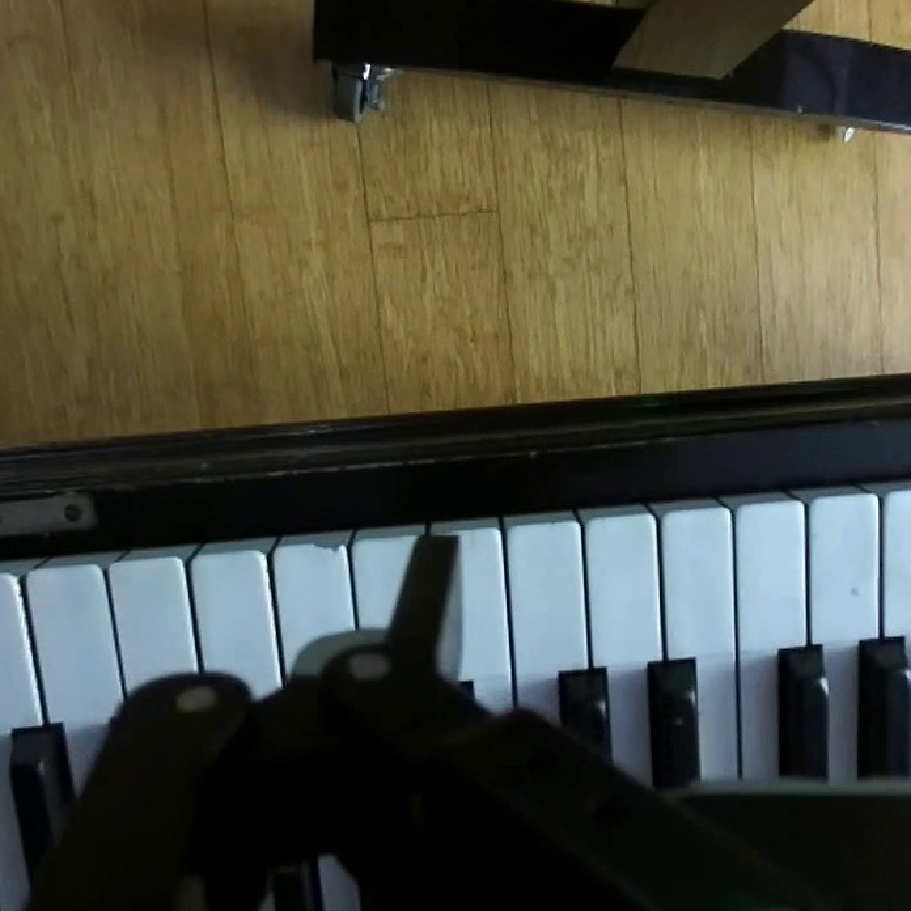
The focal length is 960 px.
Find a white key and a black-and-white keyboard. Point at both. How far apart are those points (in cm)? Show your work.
White key: pixel (623, 568), depth ≈ 29.1 cm
Black-and-white keyboard: pixel (716, 623), depth ≈ 29.7 cm
Offset in the image plane ≈ 3.4 cm
Depth offset = 29.7 - 29.1 = 0.6 cm
Straight-line distance = sqrt(offset in the image plane^2 + depth offset^2) = sqrt(3.4^2 + 0.6^2) = 3.5 cm
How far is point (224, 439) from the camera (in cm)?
33.0
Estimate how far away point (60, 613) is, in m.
0.28
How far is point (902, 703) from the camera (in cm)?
29.9
